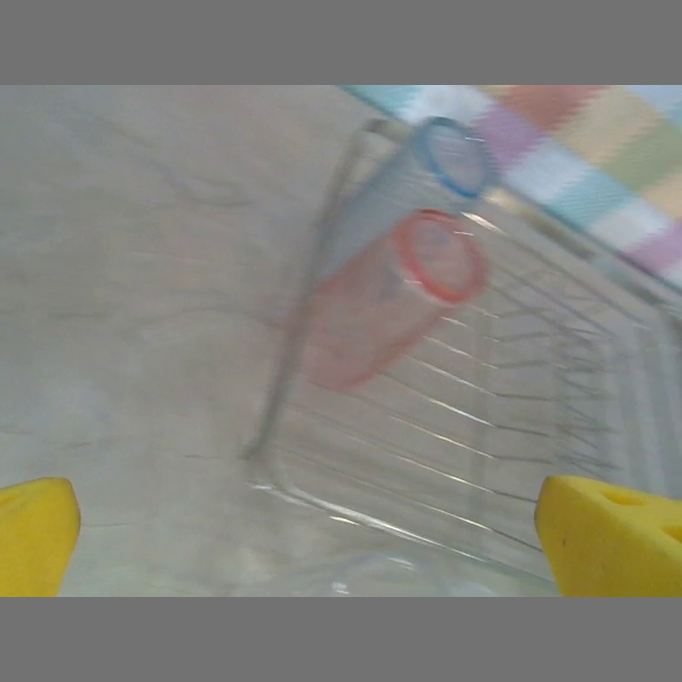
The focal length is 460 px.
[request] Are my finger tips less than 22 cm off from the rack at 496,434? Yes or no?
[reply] No.
